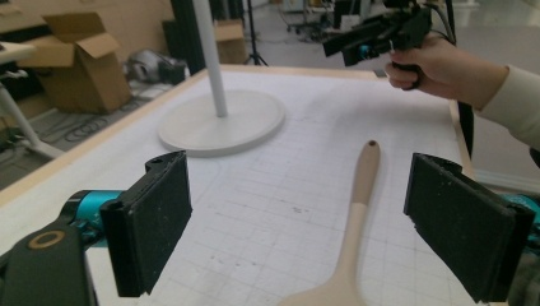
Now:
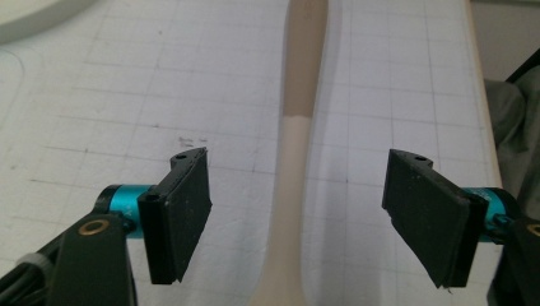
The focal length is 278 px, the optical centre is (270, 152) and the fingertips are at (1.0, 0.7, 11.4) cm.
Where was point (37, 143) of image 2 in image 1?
[222, 198]
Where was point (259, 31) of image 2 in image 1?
[341, 168]
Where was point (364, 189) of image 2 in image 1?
[398, 248]
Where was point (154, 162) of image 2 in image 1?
[280, 216]
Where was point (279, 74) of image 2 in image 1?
[350, 186]
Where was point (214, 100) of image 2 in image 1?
[314, 193]
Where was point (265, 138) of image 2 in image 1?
[340, 214]
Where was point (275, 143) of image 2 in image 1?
[346, 218]
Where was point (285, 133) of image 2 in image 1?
[352, 210]
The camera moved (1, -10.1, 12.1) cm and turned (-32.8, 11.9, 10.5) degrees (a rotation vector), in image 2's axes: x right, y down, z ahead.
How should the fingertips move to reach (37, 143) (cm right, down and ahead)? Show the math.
Same point in image 1: (222, 198)
Lens distortion: small
Without the rotation = (222, 198) rotated by (32.8, -11.9, -10.5) degrees = (147, 45)
Disparity in x = 147 - 37 = 110 px
Pixels from centre = 147 - 270 = -123 px
Depth = (focal length · move right - pixels from centre · move ahead) / disparity = (278 · 1 - (-123) · 12.1) / 110 = (278 - (-1488.3)) / 110 = 1766.3 / 110 = 16.1 cm
Right of the camera ≈ -13.7 cm
Down from the camera ≈ -0.6 cm
From the fingertips = (right, down, depth) - fingertips = (-13.7, -0.6, 16.1) - (1.0, 0.7, 11.4) = (-14.7, -1.3, 4.7) cm
Between the fingers? no
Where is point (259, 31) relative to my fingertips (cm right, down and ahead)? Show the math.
Same point in image 1: (341, 168)
Lens distortion: small
Without the rotation = (341, 168) rotated by (32.8, -11.9, -10.5) degrees = (272, -13)
Disparity in y = -13 - 31 = -44 px
Pixels from centre = -13 - 152 = -165 px
Depth = (focal length · move down - pixels from centre · move ahead) / disparity = (278 · (-10.1) - (-165) · 12.1) / (-44) = (-2807.8 - (-1996.5)) / (-44) = -811.3 / (-44) = 18.4 cm
Right of the camera = (x - centre x) · depth / focal length = (259 - 270) · 18.4 / 278 = -0.7 cm
Down from the camera = (y - centre y) · depth / focal length = (31 - 152) · 18.4 / 278 = -8.0 cm
From the fingertips = (right, down, depth) - fingertips = (-0.7, -8.0, 18.4) - (1.0, 0.7, 11.4) = (-1.7, -8.7, 7.0) cm
Between the fingers? no
